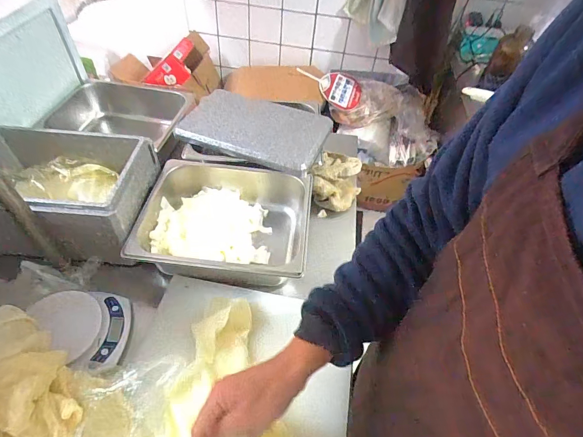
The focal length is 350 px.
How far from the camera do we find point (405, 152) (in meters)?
1.572

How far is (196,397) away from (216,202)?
41.2 centimetres

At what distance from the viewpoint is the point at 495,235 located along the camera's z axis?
0.721 ft

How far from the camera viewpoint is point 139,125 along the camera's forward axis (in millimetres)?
1053

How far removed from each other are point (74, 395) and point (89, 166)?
18.59 inches

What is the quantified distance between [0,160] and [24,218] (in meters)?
0.268

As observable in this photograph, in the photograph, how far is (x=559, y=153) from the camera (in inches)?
7.68

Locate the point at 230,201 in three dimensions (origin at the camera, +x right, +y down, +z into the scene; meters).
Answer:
(-0.140, -0.038, 0.815)

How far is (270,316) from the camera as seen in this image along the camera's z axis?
2.106 feet

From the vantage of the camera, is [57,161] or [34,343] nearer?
[34,343]

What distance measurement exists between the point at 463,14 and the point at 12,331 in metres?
1.595

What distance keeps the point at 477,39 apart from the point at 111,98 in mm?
1335

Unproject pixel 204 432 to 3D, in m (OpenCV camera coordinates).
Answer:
(-0.090, 0.222, 0.365)

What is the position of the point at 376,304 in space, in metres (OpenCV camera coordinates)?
(0.100, 0.101, 0.412)

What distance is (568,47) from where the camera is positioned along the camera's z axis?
216 millimetres

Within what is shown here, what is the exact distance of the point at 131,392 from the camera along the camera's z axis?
1.706 ft

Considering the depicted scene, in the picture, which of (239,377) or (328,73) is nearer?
(239,377)

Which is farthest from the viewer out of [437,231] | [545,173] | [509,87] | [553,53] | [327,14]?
[327,14]

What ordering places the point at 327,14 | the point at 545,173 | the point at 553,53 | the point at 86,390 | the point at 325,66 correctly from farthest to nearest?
the point at 325,66 → the point at 327,14 → the point at 86,390 → the point at 553,53 → the point at 545,173

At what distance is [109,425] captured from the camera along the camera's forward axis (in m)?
0.492

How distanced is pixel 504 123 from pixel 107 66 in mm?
1822

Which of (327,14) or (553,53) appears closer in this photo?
(553,53)

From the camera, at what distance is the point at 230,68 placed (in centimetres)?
168.6
